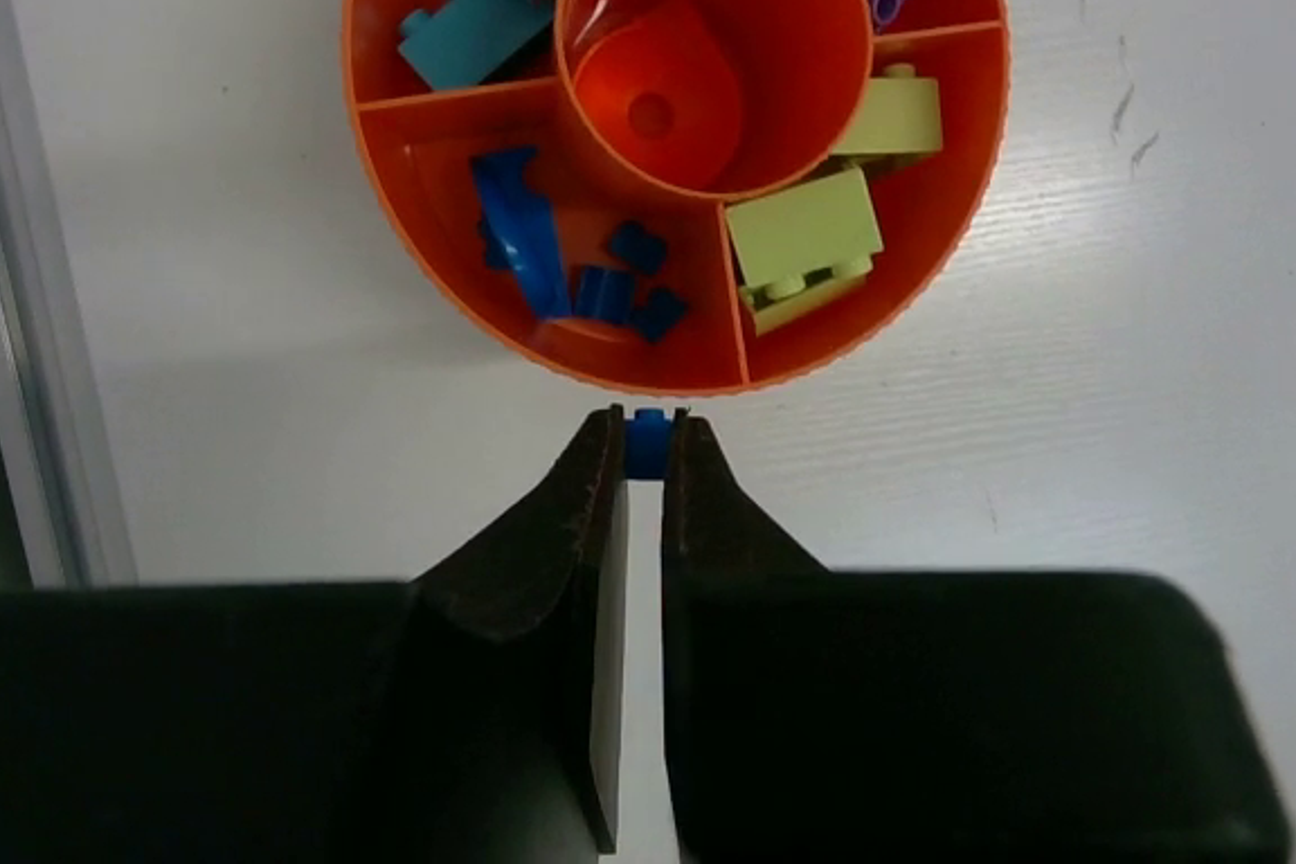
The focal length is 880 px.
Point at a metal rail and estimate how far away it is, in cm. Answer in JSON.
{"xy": [21, 235], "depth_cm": 26.1}
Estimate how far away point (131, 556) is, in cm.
27.2
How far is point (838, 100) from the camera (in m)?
0.18
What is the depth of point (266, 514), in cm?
27.7
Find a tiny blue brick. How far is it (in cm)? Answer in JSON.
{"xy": [644, 442], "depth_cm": 14.1}
